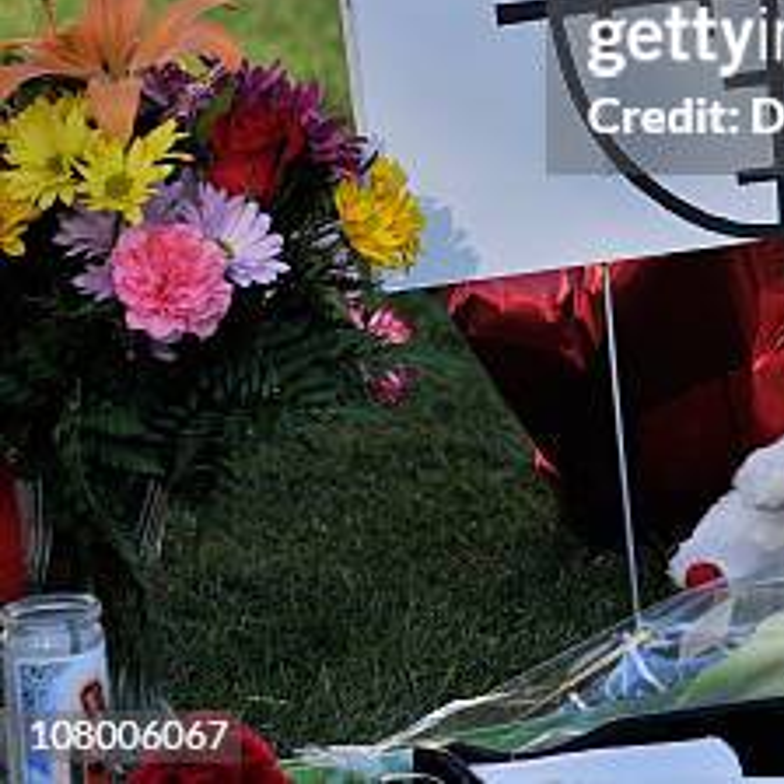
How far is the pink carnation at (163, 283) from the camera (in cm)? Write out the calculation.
Endpoints: (110, 283), (232, 283)
Physical size: about 9.0 cm
Apparent size = 232 - 110 = 122 px
Focal length: about 8390 px
Distance from the camera = focal length * physical size / apparent size = 8390 * 9.0 / 122 = 618.9 cm
